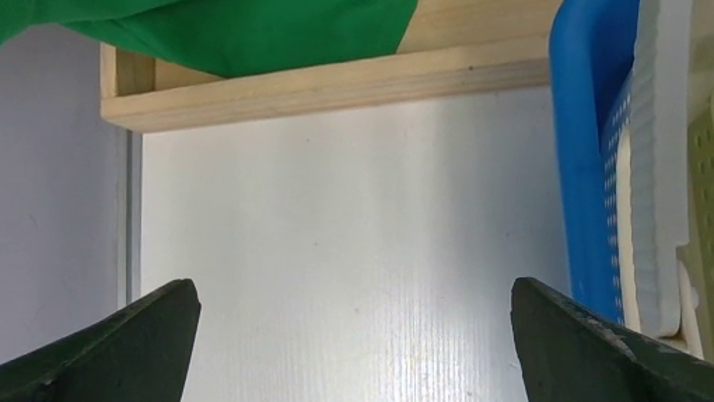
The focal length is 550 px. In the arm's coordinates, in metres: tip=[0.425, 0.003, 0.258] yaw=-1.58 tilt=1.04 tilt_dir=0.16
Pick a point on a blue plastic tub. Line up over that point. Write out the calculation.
Blue plastic tub: pixel (595, 24)
Where the gripper would land: (454, 291)
Error right in the image: about 0.084 m
Error up in the image: about 0.122 m
Image right, in the arm's axes = (cos(yaw), sin(yaw)) = (cos(-1.58), sin(-1.58)) = (-0.009, -1.000)
Image up, in the arm's axes = (-sin(yaw), cos(yaw)) = (1.000, -0.009)
Move = error right * image right + error up * image up = 0.084 * (-0.009, -1.000) + 0.122 * (1.000, -0.009) = (0.121, -0.085) m
Target = tip + move = (0.425, 0.003) + (0.121, -0.085) = (0.546, -0.082) m
Length of the move = sqrt(0.121^2 + (-0.085)^2) = 0.148 m
Lined up to begin with (within 0.02 m)? 0.148 >= 0.02, so no
